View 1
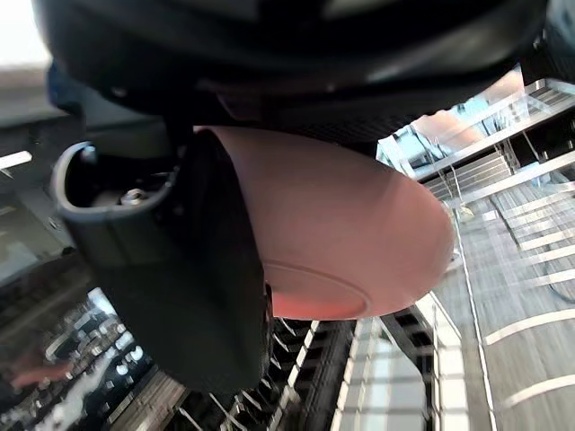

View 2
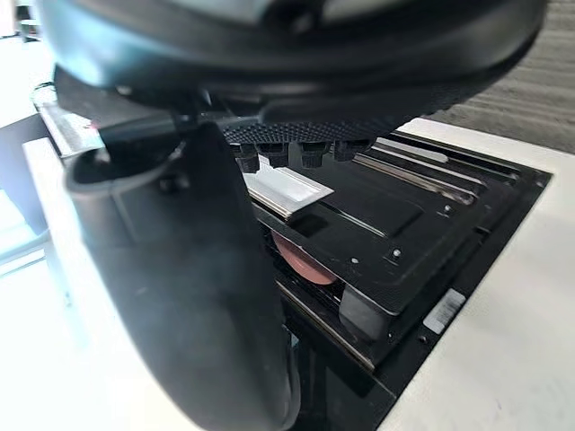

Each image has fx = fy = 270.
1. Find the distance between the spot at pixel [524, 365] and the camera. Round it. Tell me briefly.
The depth is 20 centimetres.
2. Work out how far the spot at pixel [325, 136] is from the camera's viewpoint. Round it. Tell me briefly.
I'd estimate 8 centimetres.
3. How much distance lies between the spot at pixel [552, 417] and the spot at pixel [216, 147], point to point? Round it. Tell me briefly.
About 26 centimetres, straight-line.
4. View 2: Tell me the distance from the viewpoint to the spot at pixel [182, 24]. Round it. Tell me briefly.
That's 4 centimetres.
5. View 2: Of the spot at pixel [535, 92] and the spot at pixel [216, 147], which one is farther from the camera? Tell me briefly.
The spot at pixel [535, 92] is the farther one.
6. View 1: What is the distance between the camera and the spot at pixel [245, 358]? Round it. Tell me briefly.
It's 7 centimetres away.
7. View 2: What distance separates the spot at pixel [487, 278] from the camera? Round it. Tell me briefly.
Looks like 27 centimetres.
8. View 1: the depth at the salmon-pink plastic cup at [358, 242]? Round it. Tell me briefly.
Looks like 9 centimetres.
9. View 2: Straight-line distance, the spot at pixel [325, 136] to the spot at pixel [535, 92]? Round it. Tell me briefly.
They're about 66 centimetres apart.
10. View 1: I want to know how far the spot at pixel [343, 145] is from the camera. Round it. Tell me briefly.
The spot at pixel [343, 145] sits about 8 centimetres away.
